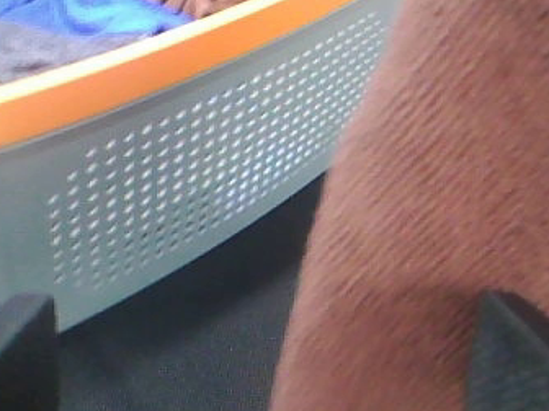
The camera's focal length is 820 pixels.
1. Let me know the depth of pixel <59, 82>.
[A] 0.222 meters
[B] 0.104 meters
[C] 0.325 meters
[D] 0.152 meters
C
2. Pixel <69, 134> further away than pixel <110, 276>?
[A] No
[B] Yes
A
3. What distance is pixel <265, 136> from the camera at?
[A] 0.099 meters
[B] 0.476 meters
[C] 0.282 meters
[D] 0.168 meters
B
